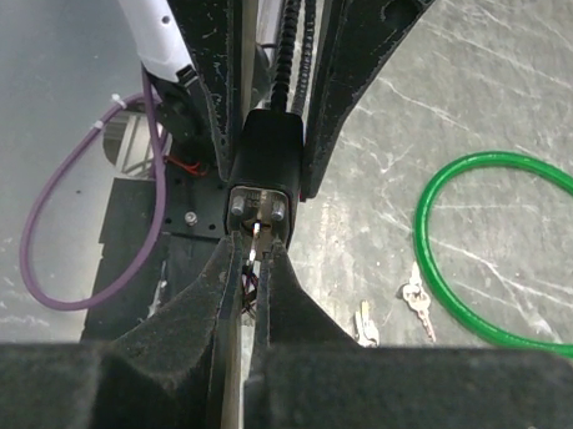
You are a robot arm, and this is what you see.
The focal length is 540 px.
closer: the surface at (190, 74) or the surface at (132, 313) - The surface at (190, 74).
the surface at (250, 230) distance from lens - 143 millimeters.
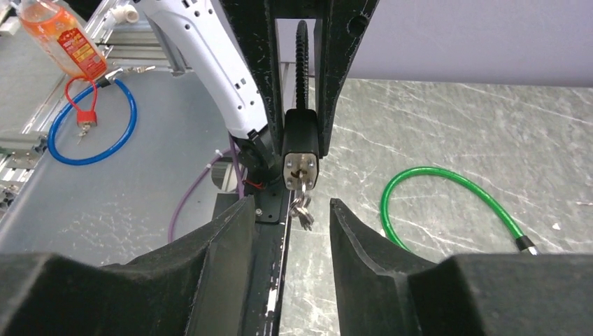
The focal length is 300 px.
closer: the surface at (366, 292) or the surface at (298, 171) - The surface at (366, 292).
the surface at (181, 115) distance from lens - 639 millimeters.
